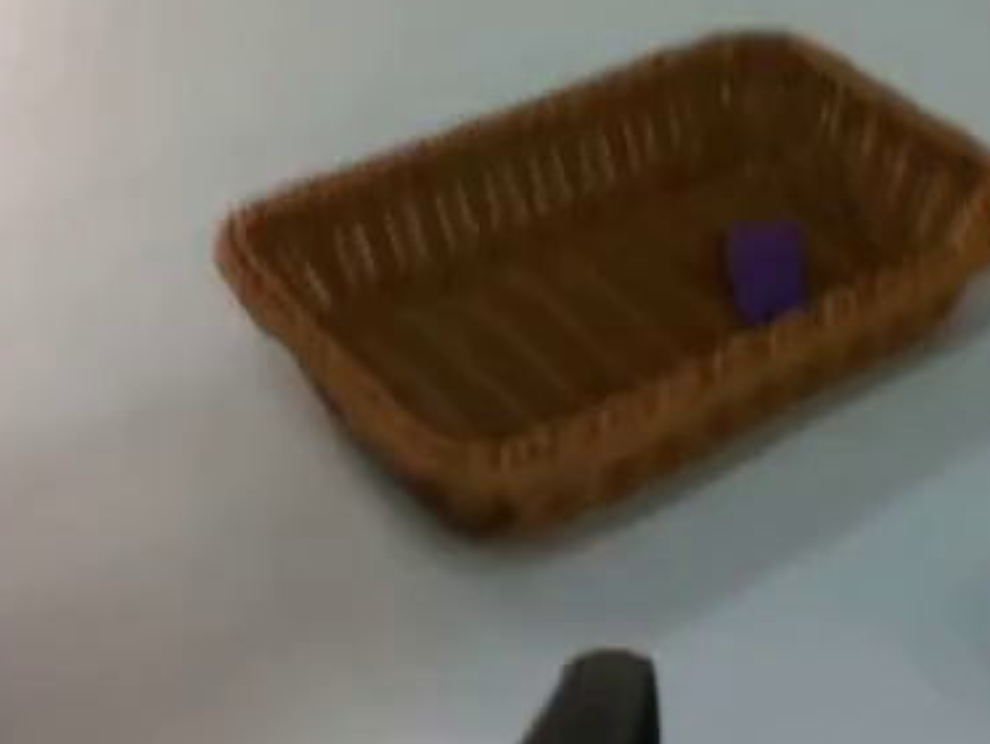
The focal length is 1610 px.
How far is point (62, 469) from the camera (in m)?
0.605
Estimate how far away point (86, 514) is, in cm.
58.7
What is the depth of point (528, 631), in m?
0.552
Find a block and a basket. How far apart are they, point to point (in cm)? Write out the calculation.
Block: at (766, 271), depth ≈ 67.2 cm
Basket: at (393, 311), depth ≈ 67.5 cm
Gap in the image plane ≈ 15.7 cm
Depth gap = 67.5 - 67.2 = 0.3 cm
Straight-line distance = √(gap in the image plane² + depth gap²) = √(15.7² + 0.3²) = 15.7 cm
